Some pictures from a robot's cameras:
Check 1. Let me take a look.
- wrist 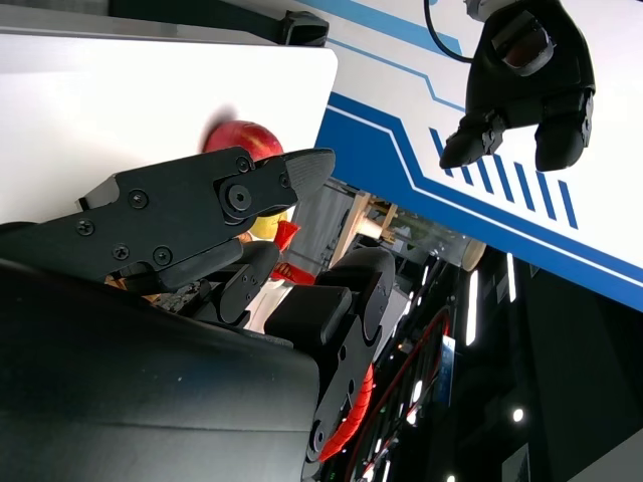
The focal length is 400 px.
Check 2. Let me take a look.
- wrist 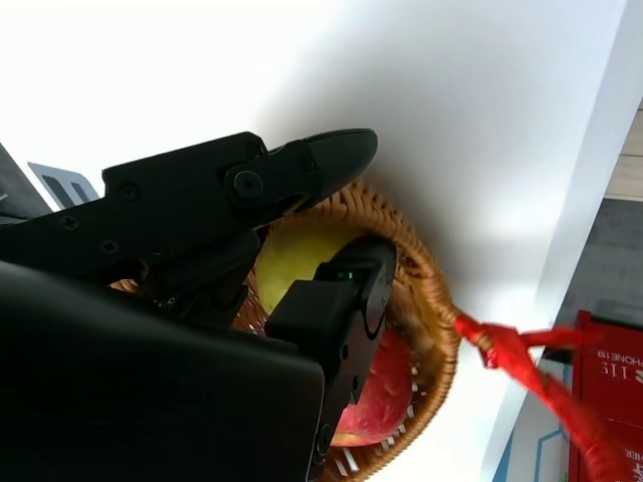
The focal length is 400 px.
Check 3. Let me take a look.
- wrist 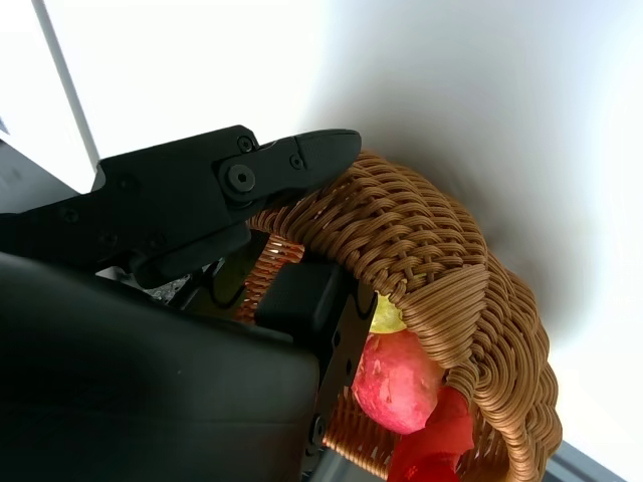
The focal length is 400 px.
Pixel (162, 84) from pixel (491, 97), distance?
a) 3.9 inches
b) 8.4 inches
b)
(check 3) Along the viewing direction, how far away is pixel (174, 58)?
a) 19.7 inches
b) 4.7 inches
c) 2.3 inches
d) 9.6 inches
d)
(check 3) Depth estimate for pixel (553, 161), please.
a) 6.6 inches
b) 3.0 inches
a)
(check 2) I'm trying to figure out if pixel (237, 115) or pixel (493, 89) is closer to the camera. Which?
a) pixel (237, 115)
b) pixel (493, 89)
b)
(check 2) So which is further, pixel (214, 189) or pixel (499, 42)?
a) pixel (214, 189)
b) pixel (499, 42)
b)
